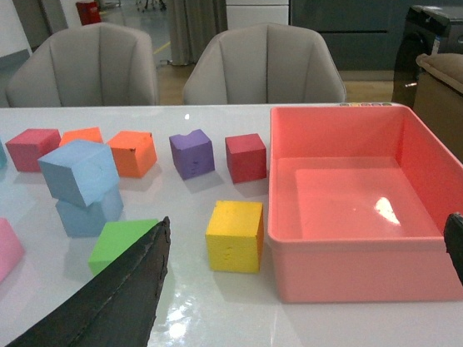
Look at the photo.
Input: Is the yellow cube @ (234, 234) to the gripper's left or to its right?
Output: left
Input: how far do I still have to push forward to be even with the yellow cube @ (234, 234)
Give it in millimetres.
Output: 203 millimetres
Input: Is the pale blue block @ (78, 171) leftward or rightward of the gripper?
Output: left
Input: How far should I advance the hand so its fingertips are level with the pale blue block @ (78, 171) in millimetres?
Output: 259 millimetres
Input: State the up/down offset of the yellow cube @ (234, 234) from the gripper's pointing line in the end effector's frame. Give it in millimetres.
Output: down 200 millimetres
